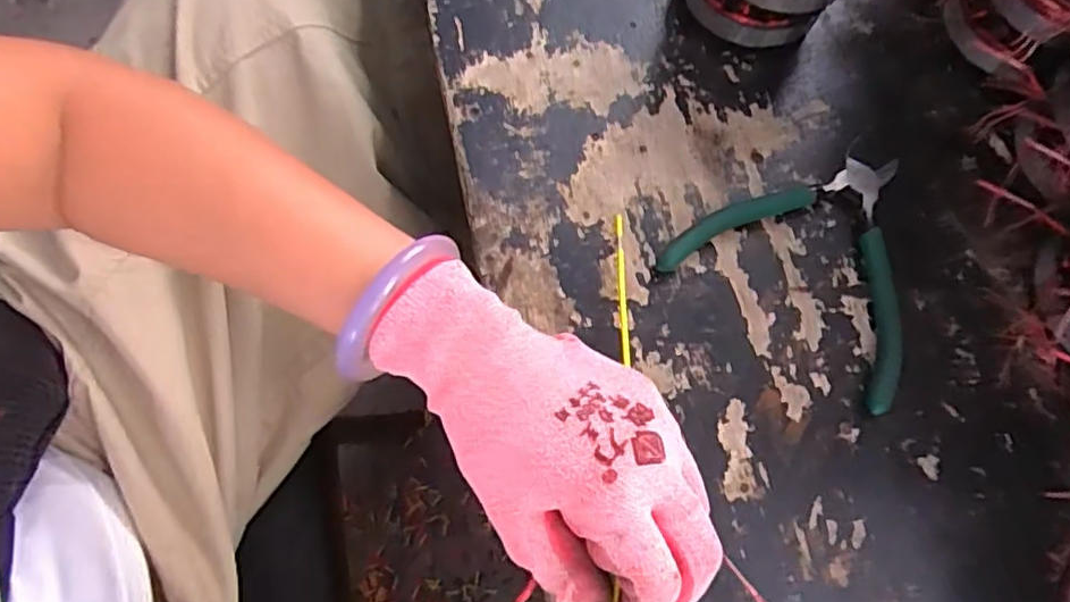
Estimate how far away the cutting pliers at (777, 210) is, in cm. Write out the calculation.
Edges: (866, 164), (868, 414)
Physical size across the view: about 13.3 cm
Size in pixels = sqrt((868 - 866)^2 + (414 - 164)^2) = 250 px
Focal length: about 680 px
Distance = focal length * physical size / size in pixels = 680 * 13.3 / 250 = 36.2 cm
